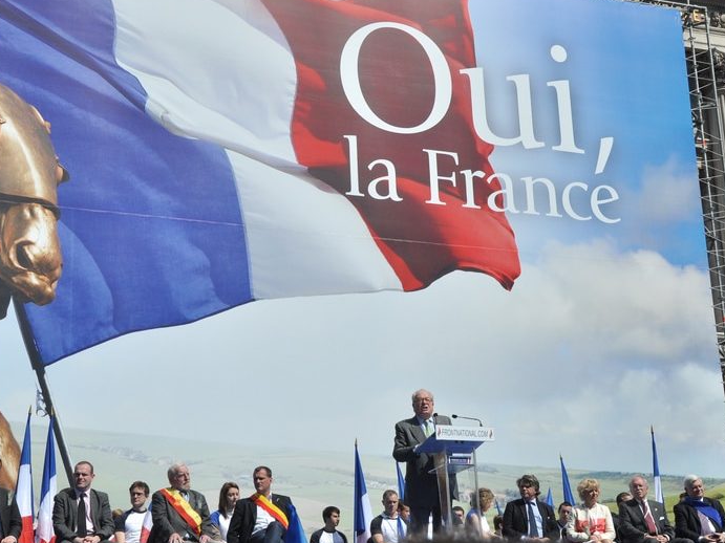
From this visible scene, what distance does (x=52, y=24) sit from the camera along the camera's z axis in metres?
12.9

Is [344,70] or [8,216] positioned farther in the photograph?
[344,70]

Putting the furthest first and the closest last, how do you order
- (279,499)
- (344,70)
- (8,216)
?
(344,70) > (8,216) > (279,499)

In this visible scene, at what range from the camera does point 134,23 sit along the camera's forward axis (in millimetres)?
13331

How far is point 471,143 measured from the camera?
47.7 feet

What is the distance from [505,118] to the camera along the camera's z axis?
585 inches

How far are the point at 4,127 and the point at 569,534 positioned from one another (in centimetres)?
739

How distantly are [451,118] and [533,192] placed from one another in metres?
1.47

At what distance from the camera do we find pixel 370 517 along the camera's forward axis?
40.8ft

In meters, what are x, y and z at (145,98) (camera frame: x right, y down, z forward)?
(-2.56, -2.04, 13.12)

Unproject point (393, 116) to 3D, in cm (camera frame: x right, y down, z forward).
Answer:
(40, -198, 1427)

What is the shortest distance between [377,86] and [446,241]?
86.3 inches

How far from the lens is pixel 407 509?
10.8 meters

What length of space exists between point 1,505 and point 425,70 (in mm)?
8467

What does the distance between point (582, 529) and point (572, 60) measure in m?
8.17

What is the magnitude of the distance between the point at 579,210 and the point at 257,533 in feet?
26.7

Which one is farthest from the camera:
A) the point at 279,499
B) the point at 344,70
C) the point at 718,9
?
the point at 718,9

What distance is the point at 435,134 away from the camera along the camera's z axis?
1439 centimetres

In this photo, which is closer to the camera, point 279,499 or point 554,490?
point 279,499

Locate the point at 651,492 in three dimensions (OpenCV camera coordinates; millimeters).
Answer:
(3838, 2938, 14800)

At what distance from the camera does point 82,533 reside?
8772 millimetres

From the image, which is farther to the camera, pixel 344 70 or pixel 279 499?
pixel 344 70

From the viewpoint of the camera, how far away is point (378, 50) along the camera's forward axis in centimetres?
1453
